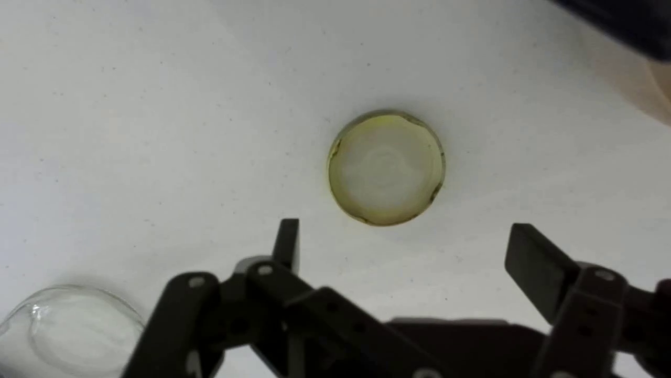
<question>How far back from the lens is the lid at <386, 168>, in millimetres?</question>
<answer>223 millimetres.</answer>
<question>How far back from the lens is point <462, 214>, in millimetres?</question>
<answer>236 millimetres.</answer>
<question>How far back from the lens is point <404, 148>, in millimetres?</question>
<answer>220 millimetres.</answer>
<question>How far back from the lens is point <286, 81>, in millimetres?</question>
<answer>205 millimetres.</answer>
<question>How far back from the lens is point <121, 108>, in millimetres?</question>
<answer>205 millimetres.</answer>
